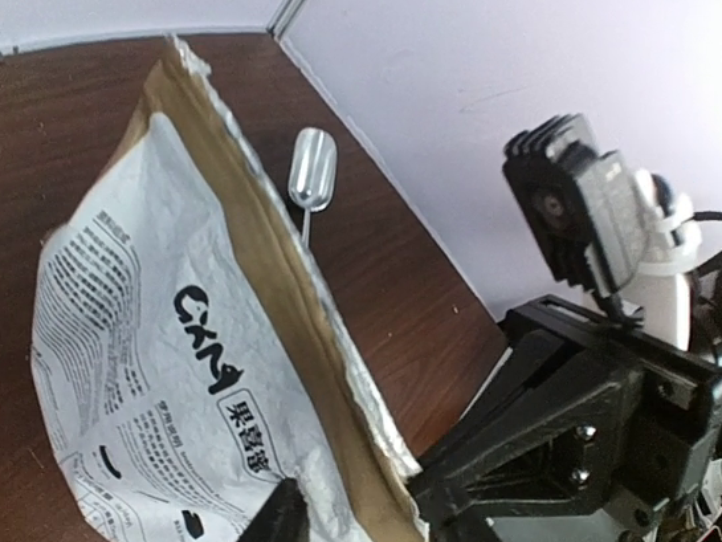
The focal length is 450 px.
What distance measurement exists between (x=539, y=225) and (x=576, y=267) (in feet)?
0.06

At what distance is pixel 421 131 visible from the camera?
0.71 m

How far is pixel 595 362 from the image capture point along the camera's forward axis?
132 millimetres

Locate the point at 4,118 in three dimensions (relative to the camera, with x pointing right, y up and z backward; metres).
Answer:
(-0.394, 0.167, -0.366)

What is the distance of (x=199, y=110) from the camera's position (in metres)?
0.14

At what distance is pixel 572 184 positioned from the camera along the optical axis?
0.355 feet

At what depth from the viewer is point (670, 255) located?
116 millimetres

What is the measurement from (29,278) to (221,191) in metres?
0.31

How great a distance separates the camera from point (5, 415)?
0.26 metres

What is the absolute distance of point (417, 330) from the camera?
1.904 feet

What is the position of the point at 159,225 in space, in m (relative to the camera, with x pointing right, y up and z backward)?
(-0.077, 0.017, -0.159)

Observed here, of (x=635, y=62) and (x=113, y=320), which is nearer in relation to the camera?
(x=113, y=320)

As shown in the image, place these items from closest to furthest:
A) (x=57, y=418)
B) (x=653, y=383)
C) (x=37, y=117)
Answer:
1. (x=653, y=383)
2. (x=57, y=418)
3. (x=37, y=117)

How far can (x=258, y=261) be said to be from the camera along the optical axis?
134mm

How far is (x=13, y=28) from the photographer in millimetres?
394

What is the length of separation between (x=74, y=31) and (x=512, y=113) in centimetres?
64.8

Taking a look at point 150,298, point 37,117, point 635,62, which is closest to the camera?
point 150,298

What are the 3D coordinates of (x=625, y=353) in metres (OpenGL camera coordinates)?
(0.091, -0.028, -0.133)

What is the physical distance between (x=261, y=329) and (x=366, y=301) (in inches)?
16.40

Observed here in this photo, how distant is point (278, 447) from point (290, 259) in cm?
6.5

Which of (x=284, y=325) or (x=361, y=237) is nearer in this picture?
(x=284, y=325)

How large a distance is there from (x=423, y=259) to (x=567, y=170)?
558mm

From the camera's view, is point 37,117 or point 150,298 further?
point 37,117
